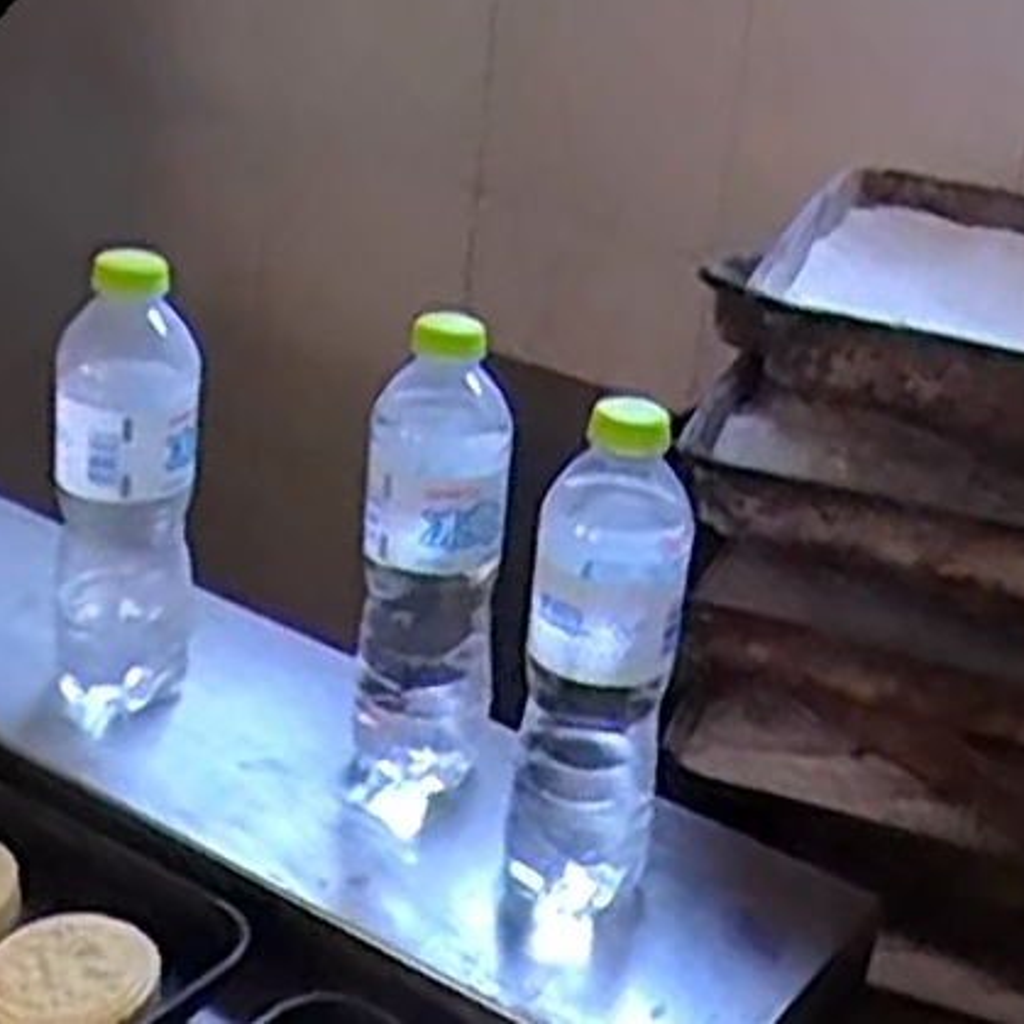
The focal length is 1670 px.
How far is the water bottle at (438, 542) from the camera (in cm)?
77.5
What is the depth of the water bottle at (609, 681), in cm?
70.9
